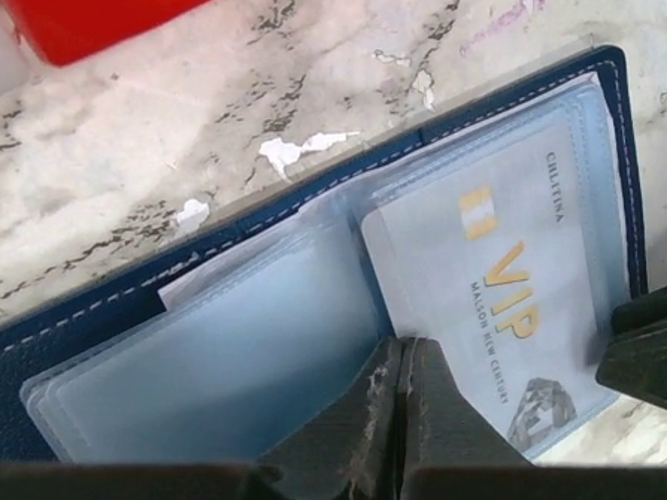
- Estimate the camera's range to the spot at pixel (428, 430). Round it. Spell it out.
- nine centimetres
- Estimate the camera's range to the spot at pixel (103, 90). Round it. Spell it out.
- twelve centimetres
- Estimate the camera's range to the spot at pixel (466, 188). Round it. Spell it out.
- fourteen centimetres
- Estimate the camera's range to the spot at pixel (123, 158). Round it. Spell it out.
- twelve centimetres
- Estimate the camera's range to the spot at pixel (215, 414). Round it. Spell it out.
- fourteen centimetres
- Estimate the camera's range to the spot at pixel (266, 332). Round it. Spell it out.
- fourteen centimetres
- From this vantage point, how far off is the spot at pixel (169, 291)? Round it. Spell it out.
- thirteen centimetres
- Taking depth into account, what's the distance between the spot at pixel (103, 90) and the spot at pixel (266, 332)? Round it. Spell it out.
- five centimetres
